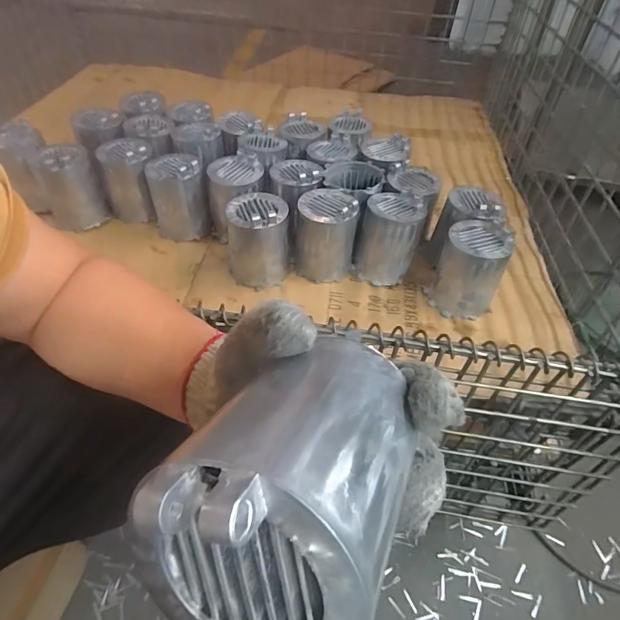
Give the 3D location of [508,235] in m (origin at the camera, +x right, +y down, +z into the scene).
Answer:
(0.265, -0.099, 0.559)

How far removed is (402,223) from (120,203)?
1.541ft

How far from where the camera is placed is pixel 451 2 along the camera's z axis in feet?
3.44

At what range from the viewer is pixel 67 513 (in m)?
0.36

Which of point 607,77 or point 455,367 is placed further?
point 607,77

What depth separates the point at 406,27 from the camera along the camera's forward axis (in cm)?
110.4

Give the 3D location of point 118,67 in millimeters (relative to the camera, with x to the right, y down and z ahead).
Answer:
(-539, -680, 1175)

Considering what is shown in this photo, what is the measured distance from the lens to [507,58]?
1.03 m

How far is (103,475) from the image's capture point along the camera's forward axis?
361mm

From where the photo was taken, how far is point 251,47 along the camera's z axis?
1533mm

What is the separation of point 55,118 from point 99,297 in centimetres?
97.9

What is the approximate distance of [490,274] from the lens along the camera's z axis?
551 millimetres

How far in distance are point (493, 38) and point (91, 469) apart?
127.0cm

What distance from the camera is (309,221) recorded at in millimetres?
580

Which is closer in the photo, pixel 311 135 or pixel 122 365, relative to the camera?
pixel 122 365

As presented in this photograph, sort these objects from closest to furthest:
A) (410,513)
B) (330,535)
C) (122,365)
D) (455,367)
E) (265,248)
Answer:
(330,535) → (410,513) → (122,365) → (455,367) → (265,248)

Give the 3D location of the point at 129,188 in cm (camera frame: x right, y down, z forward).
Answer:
(-29.2, -19.6, 67.6)

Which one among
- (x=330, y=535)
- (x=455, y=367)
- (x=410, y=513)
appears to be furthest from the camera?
(x=455, y=367)

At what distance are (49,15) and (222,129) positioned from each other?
716 mm

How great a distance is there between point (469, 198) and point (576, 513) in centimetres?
62.6

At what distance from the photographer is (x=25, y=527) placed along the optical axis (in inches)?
13.46

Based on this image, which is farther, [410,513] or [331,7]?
[331,7]

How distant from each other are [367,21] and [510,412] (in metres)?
1.09
